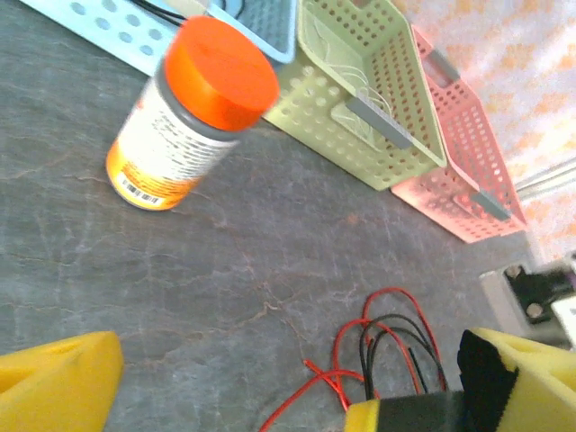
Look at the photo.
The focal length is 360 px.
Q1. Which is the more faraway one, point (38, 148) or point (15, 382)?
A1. point (38, 148)

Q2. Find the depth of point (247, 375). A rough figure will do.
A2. 22 centimeters

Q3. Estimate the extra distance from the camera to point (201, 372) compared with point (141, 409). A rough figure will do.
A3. 3 centimeters

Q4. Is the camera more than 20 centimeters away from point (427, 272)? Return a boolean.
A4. true

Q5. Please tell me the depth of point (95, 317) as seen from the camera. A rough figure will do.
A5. 18 centimeters

